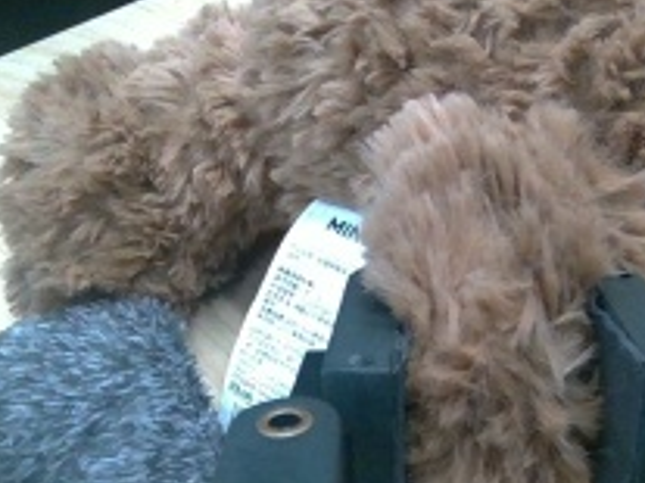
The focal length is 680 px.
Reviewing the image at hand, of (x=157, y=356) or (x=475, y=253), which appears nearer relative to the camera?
(x=475, y=253)

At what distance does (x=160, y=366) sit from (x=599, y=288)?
0.12 metres

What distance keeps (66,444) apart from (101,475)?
1.4 cm

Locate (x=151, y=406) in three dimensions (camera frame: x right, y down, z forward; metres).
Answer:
(-0.038, 0.038, 0.160)

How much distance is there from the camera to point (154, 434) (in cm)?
15.5

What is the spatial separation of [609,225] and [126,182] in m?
0.14

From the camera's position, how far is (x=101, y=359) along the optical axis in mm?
172

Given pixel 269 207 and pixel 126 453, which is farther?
pixel 269 207

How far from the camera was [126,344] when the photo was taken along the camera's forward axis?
175mm

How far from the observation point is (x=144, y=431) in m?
0.16

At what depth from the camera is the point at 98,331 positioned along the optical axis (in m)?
0.18

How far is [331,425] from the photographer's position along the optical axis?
0.07 metres

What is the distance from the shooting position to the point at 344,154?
159 mm

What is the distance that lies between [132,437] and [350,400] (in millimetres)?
98

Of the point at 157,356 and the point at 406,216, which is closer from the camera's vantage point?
the point at 406,216

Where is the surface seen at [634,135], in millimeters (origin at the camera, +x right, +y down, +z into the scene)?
(61, -21, 126)

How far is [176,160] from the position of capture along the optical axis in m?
0.20

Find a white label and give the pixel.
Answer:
[294, 306]
